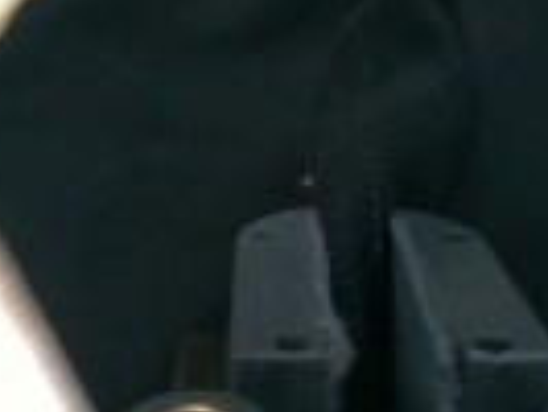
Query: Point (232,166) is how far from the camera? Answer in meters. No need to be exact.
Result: 0.17 meters
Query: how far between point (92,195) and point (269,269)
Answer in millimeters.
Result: 71 millimeters
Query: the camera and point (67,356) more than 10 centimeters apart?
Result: yes
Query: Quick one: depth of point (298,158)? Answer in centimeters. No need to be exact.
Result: 17 centimeters
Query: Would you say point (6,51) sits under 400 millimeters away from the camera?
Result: yes
